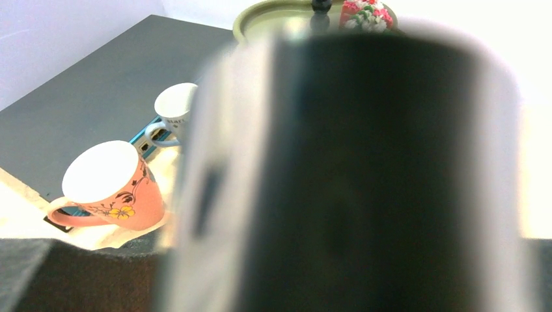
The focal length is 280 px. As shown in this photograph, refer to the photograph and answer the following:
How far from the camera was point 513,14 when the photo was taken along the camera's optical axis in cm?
39.8

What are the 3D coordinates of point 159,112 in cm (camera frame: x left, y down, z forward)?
(16.5, -6.6, 38.2)

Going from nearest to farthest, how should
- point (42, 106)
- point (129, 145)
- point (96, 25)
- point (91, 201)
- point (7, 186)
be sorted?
point (91, 201) → point (129, 145) → point (7, 186) → point (42, 106) → point (96, 25)

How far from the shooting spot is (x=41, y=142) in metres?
0.43

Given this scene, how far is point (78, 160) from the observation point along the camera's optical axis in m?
0.32

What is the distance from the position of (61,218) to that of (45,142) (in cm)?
18.4

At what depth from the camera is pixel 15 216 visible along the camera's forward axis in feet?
1.33

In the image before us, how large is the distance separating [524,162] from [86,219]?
0.57 metres

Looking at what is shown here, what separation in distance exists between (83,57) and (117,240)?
1.607 ft

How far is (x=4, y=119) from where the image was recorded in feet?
1.57

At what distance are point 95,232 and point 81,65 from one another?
37.6cm

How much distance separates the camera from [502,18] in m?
0.41

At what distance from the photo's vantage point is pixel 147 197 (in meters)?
0.33

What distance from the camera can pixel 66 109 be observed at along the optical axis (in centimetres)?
48.0

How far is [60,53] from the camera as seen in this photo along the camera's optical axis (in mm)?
592

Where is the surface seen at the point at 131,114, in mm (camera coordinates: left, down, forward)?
(243, -76, 455)

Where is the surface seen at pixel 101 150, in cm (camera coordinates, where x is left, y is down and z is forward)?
(20.8, -1.2, 32.5)

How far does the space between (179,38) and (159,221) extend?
0.40m

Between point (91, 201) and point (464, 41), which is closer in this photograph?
point (91, 201)

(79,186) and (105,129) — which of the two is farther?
(105,129)

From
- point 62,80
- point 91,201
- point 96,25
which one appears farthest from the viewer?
point 96,25

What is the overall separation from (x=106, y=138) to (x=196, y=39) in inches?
10.91

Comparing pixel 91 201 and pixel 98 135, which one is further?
pixel 98 135
